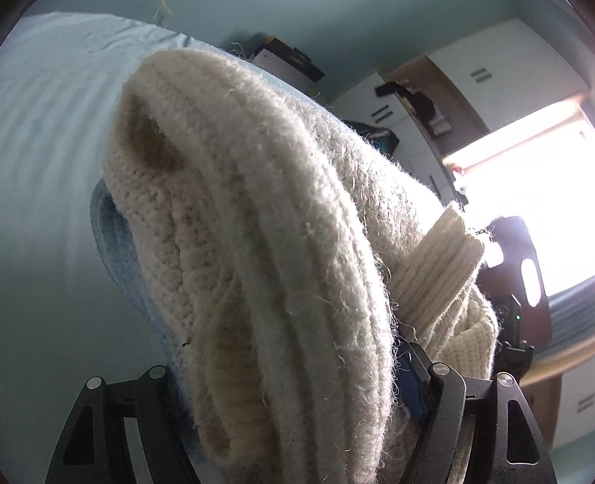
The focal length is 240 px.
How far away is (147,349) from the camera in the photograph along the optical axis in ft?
0.53

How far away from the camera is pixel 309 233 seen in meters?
0.05

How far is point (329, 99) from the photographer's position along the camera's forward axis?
1658 millimetres

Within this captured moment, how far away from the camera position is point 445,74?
117.8 cm

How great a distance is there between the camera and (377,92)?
1.38 m

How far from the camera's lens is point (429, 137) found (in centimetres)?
128.7

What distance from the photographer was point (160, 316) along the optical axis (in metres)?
0.07

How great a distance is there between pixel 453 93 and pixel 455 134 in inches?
12.43

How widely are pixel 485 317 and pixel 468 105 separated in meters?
1.74

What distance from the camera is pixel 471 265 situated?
0.276 ft

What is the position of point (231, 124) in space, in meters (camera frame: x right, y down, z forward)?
(-0.014, -0.024, 0.045)

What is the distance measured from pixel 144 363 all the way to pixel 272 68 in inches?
59.96

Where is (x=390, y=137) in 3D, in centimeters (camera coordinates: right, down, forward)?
(53.1, -60.5, 123.7)

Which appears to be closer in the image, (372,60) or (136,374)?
(136,374)

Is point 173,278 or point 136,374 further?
point 136,374

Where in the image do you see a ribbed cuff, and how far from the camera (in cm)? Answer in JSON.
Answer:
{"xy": [441, 265], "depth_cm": 9.1}

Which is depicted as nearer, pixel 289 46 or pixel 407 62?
pixel 289 46
